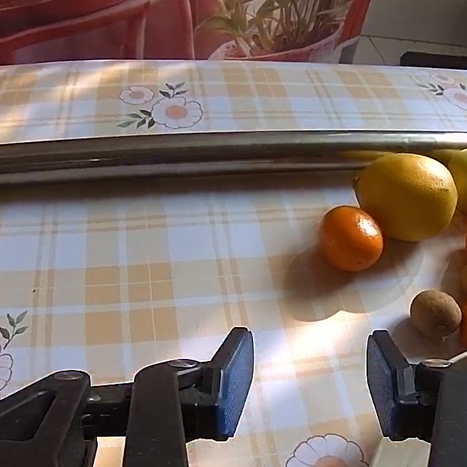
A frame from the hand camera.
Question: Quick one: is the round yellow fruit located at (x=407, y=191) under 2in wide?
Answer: nope

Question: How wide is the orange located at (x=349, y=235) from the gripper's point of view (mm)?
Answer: 34mm

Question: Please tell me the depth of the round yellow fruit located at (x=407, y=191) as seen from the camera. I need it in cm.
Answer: 30.1cm

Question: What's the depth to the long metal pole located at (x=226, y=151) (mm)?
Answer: 324mm

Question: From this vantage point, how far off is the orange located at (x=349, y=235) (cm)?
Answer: 28.9cm

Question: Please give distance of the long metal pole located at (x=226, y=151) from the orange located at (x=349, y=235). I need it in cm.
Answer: 9.7cm

